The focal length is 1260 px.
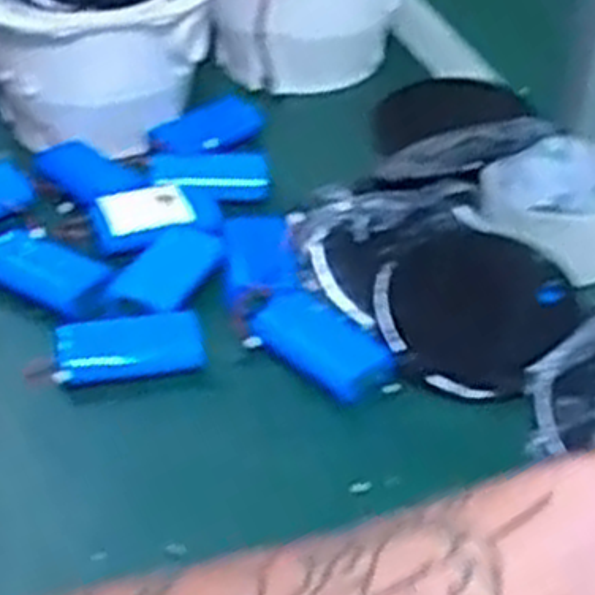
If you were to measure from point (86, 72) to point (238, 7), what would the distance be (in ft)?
0.420

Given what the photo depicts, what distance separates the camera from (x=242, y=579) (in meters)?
0.367

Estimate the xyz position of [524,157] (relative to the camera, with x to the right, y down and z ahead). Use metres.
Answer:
(0.131, -0.081, 0.731)

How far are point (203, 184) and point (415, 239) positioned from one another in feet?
0.441

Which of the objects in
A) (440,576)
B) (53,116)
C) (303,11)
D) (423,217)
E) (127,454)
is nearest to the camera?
(440,576)

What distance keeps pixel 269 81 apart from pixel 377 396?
0.334 m

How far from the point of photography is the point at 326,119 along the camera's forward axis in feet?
2.884

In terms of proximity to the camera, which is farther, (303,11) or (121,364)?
(303,11)

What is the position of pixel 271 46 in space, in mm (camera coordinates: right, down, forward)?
(-18, -170, 857)

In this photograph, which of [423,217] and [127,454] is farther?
[423,217]

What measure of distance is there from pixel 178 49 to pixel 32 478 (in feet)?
1.004

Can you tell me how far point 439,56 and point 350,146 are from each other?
0.100m

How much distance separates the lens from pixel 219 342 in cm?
62.7

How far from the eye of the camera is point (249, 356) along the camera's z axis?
624 mm

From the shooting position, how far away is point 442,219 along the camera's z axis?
0.696 metres

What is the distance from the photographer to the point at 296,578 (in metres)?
0.369

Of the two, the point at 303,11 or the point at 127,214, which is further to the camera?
the point at 303,11

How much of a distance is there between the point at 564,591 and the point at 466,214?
342mm

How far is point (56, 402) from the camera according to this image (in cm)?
59.6

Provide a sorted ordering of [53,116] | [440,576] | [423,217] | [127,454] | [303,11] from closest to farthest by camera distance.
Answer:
[440,576] → [127,454] → [423,217] → [53,116] → [303,11]

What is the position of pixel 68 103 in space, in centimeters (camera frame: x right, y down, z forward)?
(-13.9, -11.8, 76.7)

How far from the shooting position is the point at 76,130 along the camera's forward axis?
782 mm

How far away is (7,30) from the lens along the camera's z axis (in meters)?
0.734
